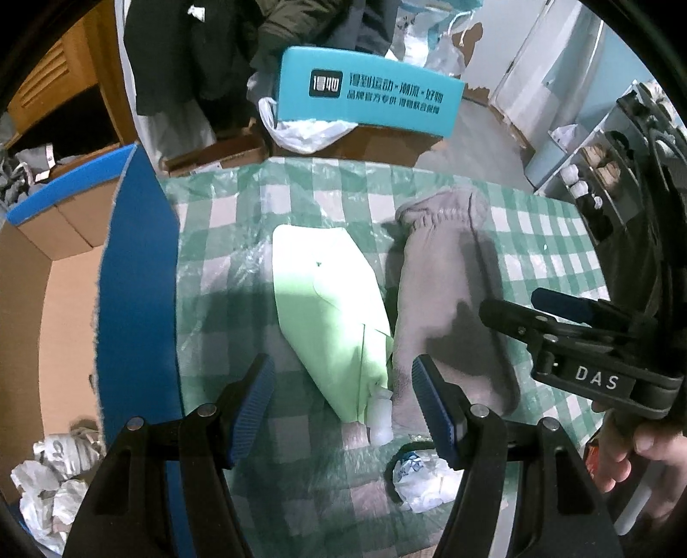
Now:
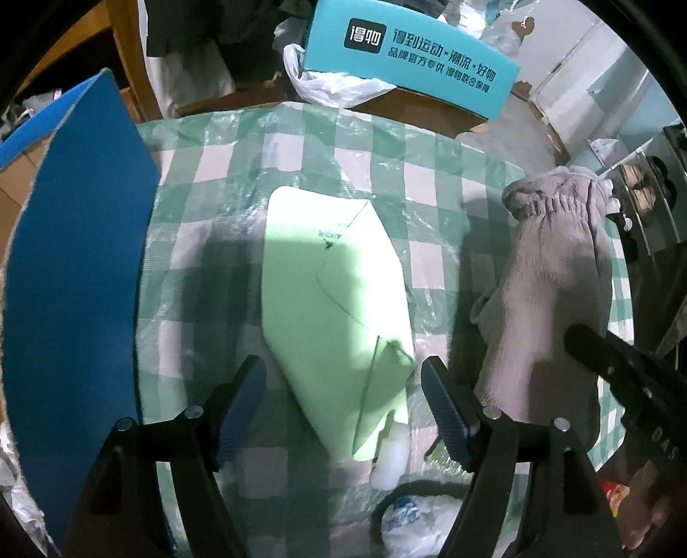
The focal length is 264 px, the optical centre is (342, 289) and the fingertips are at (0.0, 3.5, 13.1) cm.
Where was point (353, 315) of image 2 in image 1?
[343, 311]
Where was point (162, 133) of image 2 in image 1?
[174, 190]
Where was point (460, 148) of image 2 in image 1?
[412, 173]
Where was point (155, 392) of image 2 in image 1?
[196, 392]
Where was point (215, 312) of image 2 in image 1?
[242, 321]
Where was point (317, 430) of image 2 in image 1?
[329, 399]
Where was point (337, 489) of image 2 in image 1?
[351, 450]
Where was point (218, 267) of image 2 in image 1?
[241, 289]
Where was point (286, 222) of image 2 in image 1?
[286, 251]
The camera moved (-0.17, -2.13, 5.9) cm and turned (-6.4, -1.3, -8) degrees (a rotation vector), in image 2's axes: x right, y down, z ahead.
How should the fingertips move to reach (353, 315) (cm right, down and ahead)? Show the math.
In image 1: (343, 311)
Lens distortion: small
Corrected for the turn = (343, 311) rotated by (6.4, 1.3, 8) degrees = (348, 282)
Shift in y = 282 - 315 = -33 px
Pixels from centre = 282 - 289 = -7 px
Depth = (focal length * move down - pixels from centre * move ahead) / shift = (264 * (-2.13) - (-7) * 5.9) / (-33) = (-562.32 - (-41.3)) / (-33) = -521.02 / (-33) = 15.8 cm
Right of the camera = (x - centre x) * depth / focal length = (353 - 342) * 15.8 / 264 = 0.7 cm
Down from the camera = (y - centre y) * depth / focal length = (315 - 289) * 15.8 / 264 = 1.6 cm
Offset = (right, down, depth) - fingertips = (0.7, 1.6, 15.8) - (0.0, 3.5, 13.1) = (0.7, -1.9, 2.7) cm
Would closing now pinch that exact spot? no
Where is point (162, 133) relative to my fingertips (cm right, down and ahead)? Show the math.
In image 1: (174, 190)
Lens distortion: too large to triangulate
Estimated depth ≈ 15.8 cm
Right of the camera ≈ -15.6 cm
Down from the camera ≈ -13.5 cm
Offset = (right, down, depth) - fingertips = (-15.6, -13.5, 15.8) - (0.0, 3.5, 13.1) = (-15.6, -17.0, 2.7) cm
Would closing now pinch that exact spot? no
